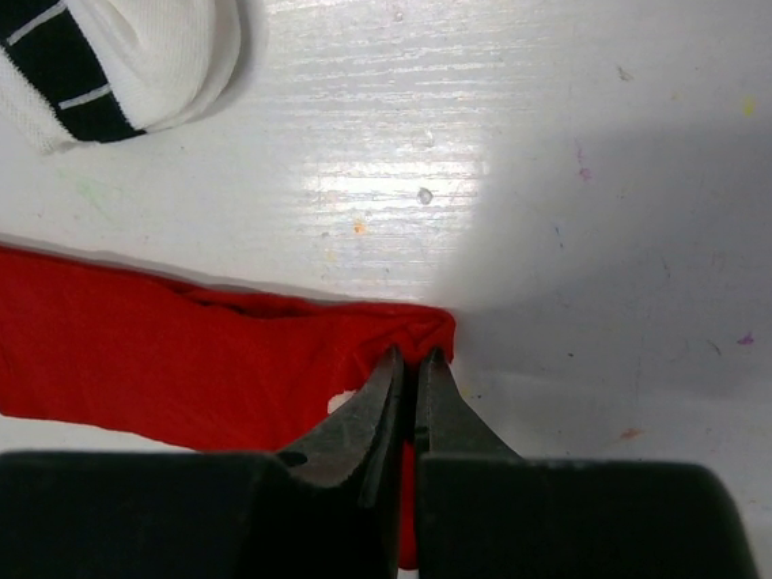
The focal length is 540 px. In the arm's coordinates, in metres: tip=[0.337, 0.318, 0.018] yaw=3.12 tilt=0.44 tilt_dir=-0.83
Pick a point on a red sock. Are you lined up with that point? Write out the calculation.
Red sock: at (181, 364)
Spot straight below the gripper: (423, 347)
Gap right in the picture ≈ -0.086 m
Gap up in the picture ≈ -0.023 m
Picture right, in the arm's axes = (cos(yaw), sin(yaw)) = (cos(3.12), sin(3.12)) = (-1.000, 0.022)
Picture up, in the arm's axes = (-sin(yaw), cos(yaw)) = (-0.022, -1.000)
Move = gap right × picture right + gap up × picture up = -0.086 × (-1.000, 0.022) + (-0.023) × (-0.022, -1.000) = (0.087, 0.021) m
New position = tip + move = (0.337, 0.318) + (0.087, 0.021) = (0.424, 0.339) m
Length of the move = √(0.087² + 0.021²) = 0.089 m
Lined up (within 0.02 m)? 0.089 ≥ 0.02, so no
